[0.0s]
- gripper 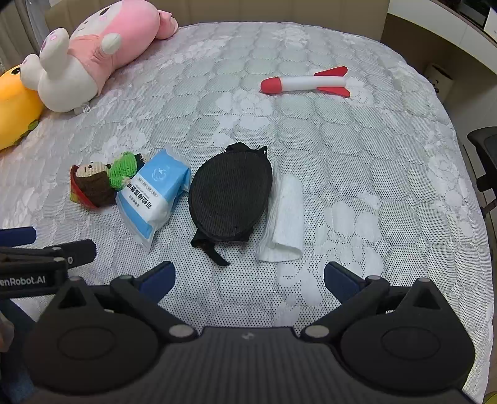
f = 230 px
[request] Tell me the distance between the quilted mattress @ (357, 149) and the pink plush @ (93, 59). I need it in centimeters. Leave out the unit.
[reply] 56.0
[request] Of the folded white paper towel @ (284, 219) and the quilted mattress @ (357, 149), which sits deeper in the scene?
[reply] quilted mattress
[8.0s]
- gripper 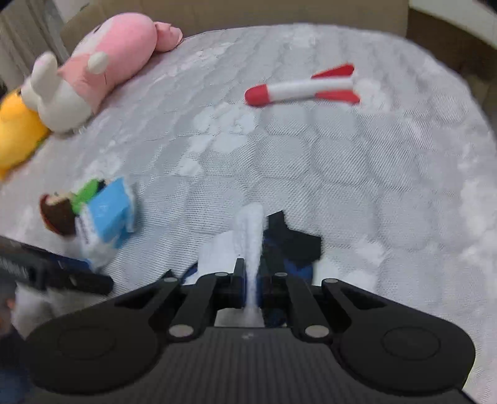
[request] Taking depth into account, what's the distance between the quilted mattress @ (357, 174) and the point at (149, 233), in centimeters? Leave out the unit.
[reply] 25.4
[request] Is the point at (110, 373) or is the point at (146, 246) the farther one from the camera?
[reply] point at (146, 246)
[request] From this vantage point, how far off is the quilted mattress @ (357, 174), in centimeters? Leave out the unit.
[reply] 23.9
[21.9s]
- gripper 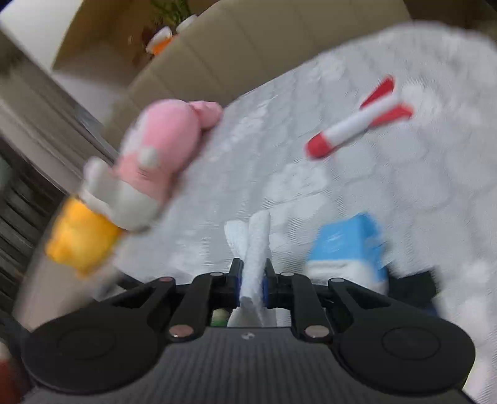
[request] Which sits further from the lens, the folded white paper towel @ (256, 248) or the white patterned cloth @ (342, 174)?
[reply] white patterned cloth
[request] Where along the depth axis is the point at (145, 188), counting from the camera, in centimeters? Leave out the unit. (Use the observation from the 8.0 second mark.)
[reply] 29.1
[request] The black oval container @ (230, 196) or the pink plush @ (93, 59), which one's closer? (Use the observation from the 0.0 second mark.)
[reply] black oval container
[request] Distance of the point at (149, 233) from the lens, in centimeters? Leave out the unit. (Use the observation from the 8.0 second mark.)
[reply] 25.6
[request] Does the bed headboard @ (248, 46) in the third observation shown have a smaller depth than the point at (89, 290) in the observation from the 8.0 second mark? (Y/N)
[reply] N.
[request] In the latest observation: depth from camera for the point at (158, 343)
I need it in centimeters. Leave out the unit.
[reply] 4.9
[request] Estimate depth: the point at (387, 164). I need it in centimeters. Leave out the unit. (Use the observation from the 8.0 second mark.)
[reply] 23.6
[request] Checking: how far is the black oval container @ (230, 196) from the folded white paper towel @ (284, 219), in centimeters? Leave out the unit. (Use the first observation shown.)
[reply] 6.6
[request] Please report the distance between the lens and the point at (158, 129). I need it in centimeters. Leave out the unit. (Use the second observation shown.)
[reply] 35.0
